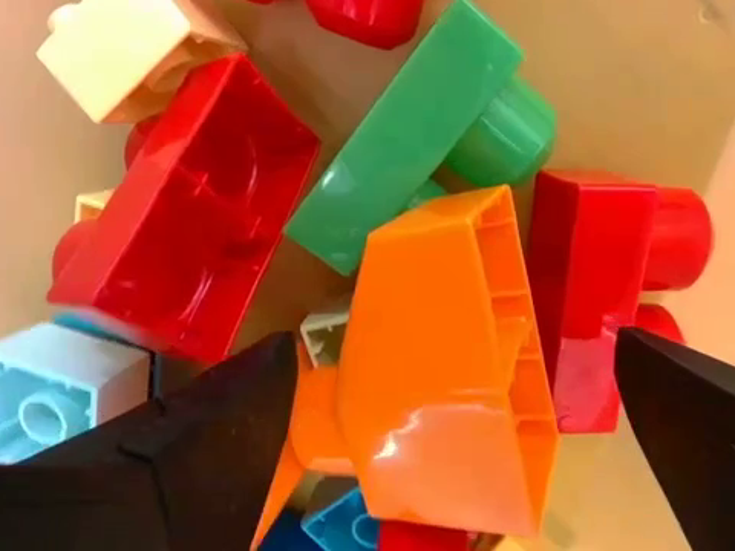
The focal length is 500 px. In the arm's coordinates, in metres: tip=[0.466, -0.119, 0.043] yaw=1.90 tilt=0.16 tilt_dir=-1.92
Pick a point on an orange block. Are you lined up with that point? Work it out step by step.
Orange block: pixel (446, 360)
Going straight down, the gripper lands at: (468, 358)
Gap right in the image ≈ -0.004 m
Gap up in the image ≈ 0.008 m
Image right, in the arm's axes = (cos(yaw), sin(yaw)) = (cos(1.90), sin(1.90)) = (-0.323, 0.946)
Image up, in the arm's axes = (-sin(yaw), cos(yaw)) = (-0.946, -0.323)
Move = gap right × image right + gap up × image up = -0.004 × (-0.323, 0.946) + 0.008 × (-0.946, -0.323) = (-0.006, -0.006) m
Target = tip + move = (0.466, -0.119) + (-0.006, -0.006) = (0.460, -0.125) m
Length of the move = √((-0.006)² + (-0.006)²) = 0.008 m
Lined up (within 0.02 m)? 0.008 < 0.02, so yes
